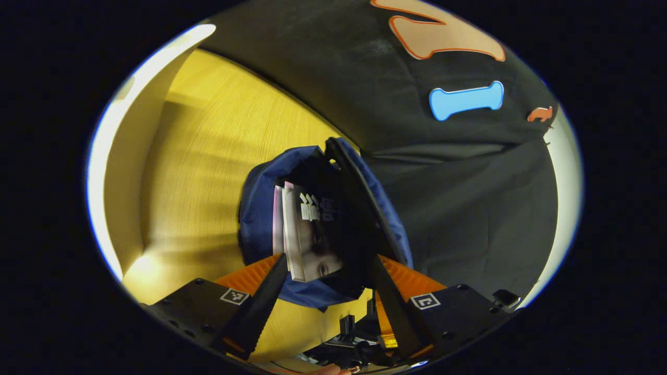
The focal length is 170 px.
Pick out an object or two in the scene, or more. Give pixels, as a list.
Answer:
- yellow table [208, 172]

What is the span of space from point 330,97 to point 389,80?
0.158 meters

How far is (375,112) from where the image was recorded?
406 millimetres

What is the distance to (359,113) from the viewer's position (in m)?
0.418

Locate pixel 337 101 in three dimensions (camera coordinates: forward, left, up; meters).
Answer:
(0.377, -0.011, 0.268)

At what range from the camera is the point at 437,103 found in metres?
0.320

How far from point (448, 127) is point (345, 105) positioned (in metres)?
0.344

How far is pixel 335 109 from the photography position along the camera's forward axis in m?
0.412

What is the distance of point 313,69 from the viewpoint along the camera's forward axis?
0.873ft

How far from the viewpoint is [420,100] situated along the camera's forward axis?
12.88 inches

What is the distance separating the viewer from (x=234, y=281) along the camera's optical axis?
0.080m

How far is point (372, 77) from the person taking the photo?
0.281 meters

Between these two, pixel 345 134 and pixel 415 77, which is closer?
pixel 415 77

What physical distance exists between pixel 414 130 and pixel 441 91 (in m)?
0.195

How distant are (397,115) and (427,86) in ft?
0.464

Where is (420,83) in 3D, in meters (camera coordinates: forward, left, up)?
(0.269, -0.201, 0.285)
